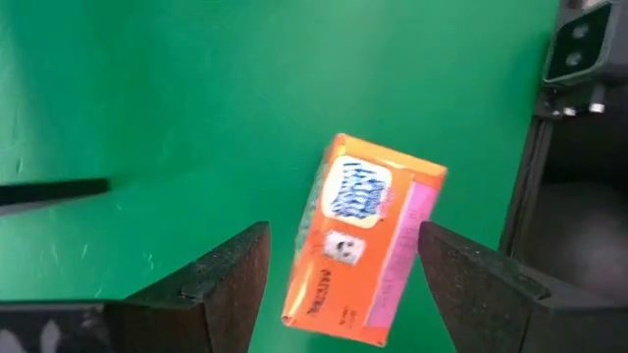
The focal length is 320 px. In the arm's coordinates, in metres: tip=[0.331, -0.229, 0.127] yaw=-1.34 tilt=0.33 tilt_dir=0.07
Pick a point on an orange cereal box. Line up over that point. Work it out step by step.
Orange cereal box: at (363, 240)
Going straight down, the gripper lands at: (346, 235)
Error right in the picture ≈ 0.006 m
Error up in the picture ≈ -0.001 m
Picture right, in the arm's axes = (cos(yaw), sin(yaw)) = (cos(-1.34), sin(-1.34)) = (0.229, -0.973)
Picture up, in the arm's axes = (-sin(yaw), cos(yaw)) = (0.973, 0.229)
Move = error right × picture right + error up × picture up = 0.006 × (0.229, -0.973) + (-0.001) × (0.973, 0.229) = (0.000, -0.006) m
Target = tip + move = (0.331, -0.229) + (0.000, -0.006) = (0.331, -0.235) m
Distance to move = √(0.000² + (-0.006)²) = 0.006 m
Lined up already (within 0.02 m)? 0.006 < 0.02, so yes
